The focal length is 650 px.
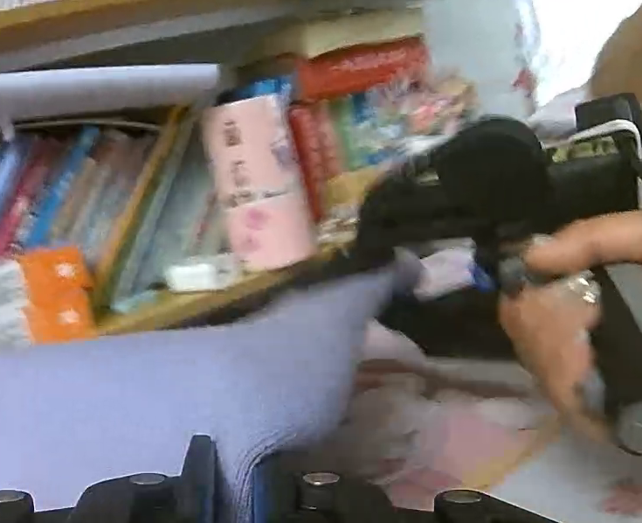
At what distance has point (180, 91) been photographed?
0.563 metres

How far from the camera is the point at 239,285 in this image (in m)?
0.607

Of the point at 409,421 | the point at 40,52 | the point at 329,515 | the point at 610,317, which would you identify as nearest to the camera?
the point at 329,515

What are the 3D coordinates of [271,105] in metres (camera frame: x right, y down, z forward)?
(-0.046, -0.149, 0.611)

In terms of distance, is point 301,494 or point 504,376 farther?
point 504,376

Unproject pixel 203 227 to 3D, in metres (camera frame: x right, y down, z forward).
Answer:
(-0.119, -0.034, 0.656)

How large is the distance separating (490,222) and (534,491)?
0.403 feet

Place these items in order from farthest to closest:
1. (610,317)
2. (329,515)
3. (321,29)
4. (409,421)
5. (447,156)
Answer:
1. (321,29)
2. (409,421)
3. (447,156)
4. (610,317)
5. (329,515)

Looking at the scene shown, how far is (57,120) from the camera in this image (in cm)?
56.5

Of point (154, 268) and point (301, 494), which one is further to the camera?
point (154, 268)

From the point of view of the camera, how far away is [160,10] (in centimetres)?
59.8

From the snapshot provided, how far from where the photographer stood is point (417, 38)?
839mm

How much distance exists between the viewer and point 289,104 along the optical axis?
75.7cm

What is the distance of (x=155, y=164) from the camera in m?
0.615

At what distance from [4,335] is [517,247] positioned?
0.417m

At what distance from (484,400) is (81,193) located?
413mm

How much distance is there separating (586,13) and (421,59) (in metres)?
0.925

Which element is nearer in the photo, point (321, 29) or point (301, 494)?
point (301, 494)

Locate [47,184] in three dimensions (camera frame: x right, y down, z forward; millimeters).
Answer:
(-252, -73, 566)

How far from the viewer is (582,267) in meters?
0.240

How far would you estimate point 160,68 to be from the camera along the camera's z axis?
0.516m

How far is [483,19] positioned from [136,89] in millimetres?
495

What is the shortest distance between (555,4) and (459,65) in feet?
2.509
